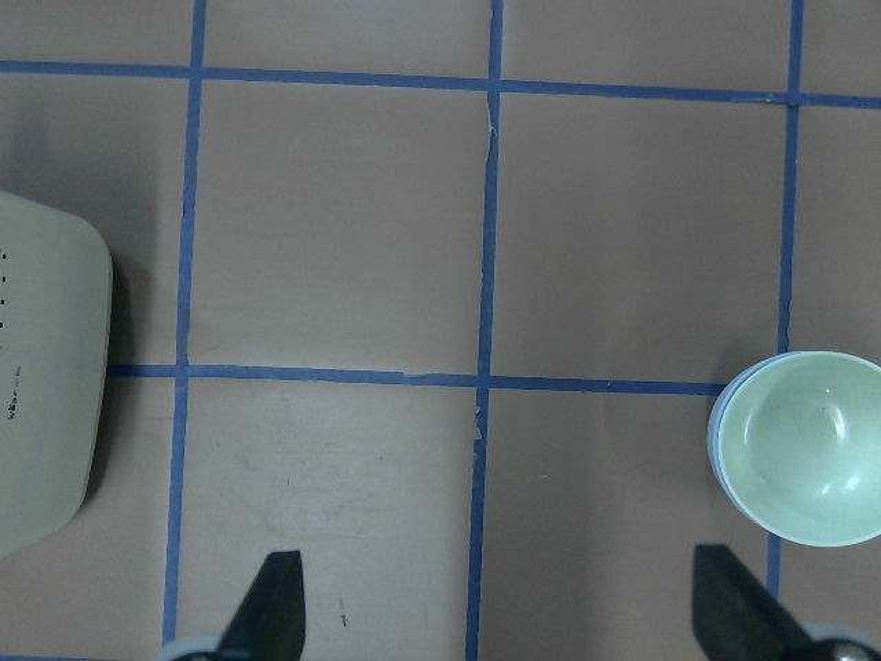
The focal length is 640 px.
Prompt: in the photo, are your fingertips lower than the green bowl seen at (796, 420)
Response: yes

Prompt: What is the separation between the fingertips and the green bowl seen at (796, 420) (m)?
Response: 0.434

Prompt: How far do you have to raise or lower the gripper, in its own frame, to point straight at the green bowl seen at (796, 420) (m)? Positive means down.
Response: 0.050

